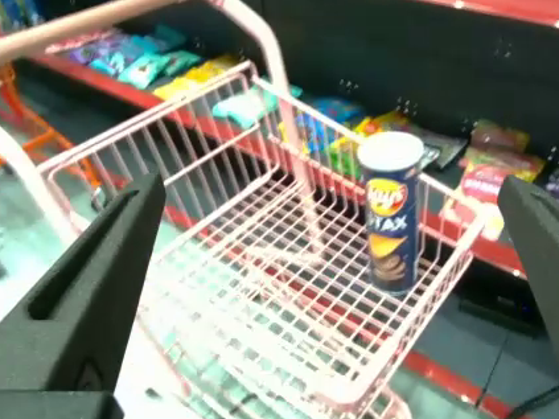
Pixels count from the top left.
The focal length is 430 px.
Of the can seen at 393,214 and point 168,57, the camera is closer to the can seen at 393,214.
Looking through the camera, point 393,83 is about 1.001 meters away.
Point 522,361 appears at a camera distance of 0.965 meters.
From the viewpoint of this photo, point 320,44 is 1.063 meters away.
